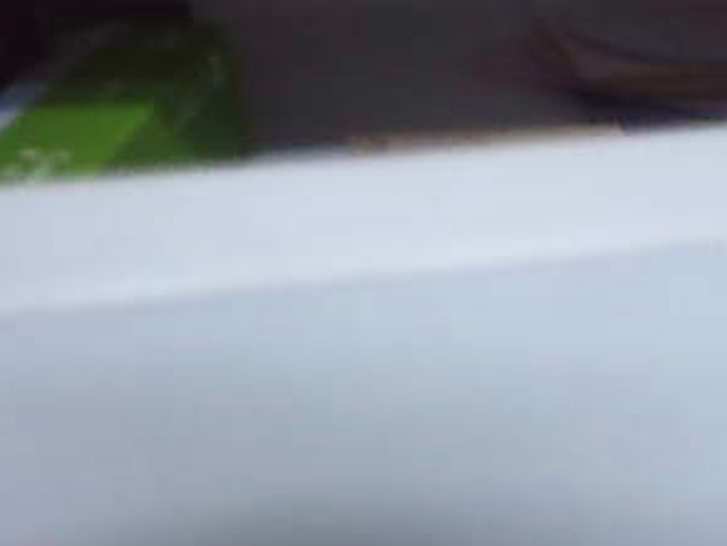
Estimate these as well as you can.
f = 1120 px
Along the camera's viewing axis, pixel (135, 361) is 9.0 cm out.
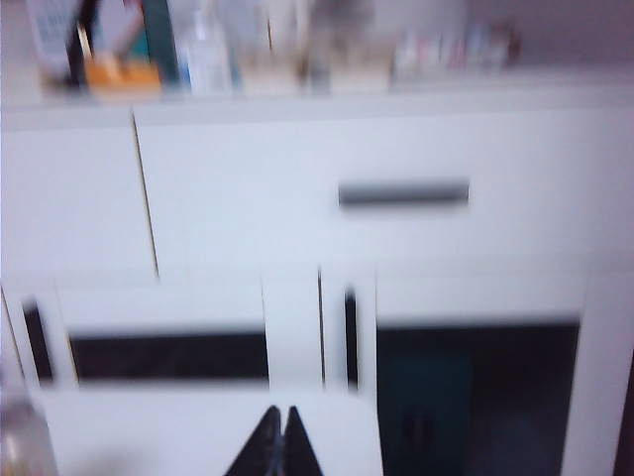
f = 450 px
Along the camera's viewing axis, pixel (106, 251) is 54.7 cm out.
